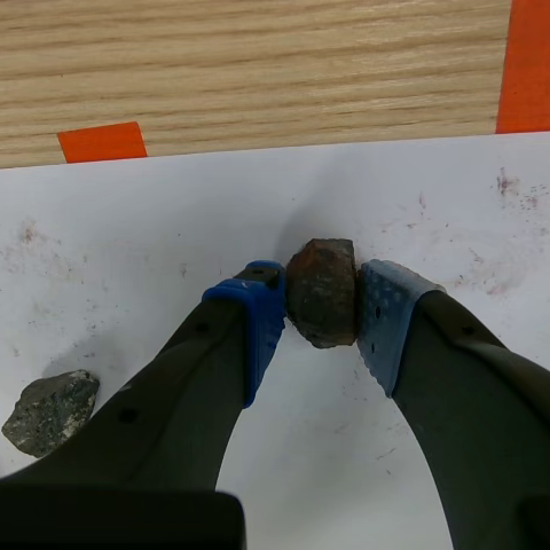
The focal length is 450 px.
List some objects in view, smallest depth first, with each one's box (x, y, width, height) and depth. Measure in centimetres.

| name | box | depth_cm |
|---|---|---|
| orange tape strip | [58, 121, 90, 42] | 10.7 |
| dark gray rock | [1, 370, 99, 87] | 12.2 |

